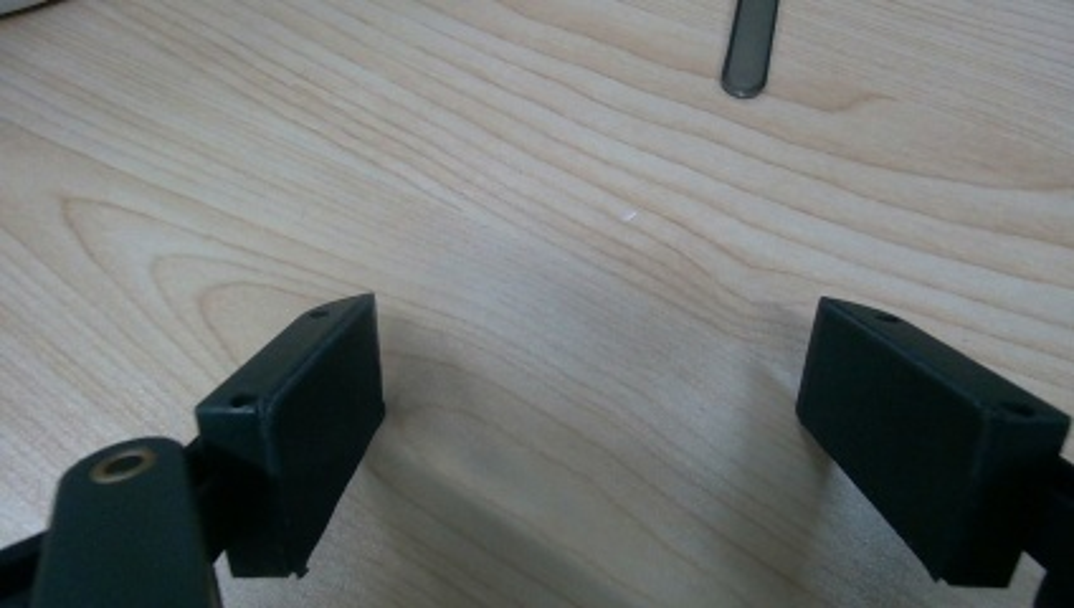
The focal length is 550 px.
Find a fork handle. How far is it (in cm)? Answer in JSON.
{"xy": [745, 51], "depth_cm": 14.7}
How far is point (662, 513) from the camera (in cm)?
9.6
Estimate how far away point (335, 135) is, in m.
0.14
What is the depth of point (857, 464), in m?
0.08
